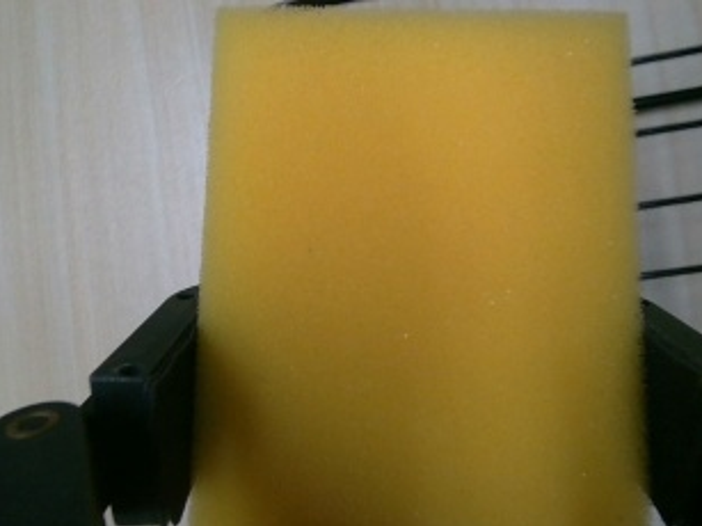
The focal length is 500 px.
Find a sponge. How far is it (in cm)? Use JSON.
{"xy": [419, 380], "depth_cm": 7.1}
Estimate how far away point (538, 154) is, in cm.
7.2
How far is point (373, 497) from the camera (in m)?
0.071
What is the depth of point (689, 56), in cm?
15.3
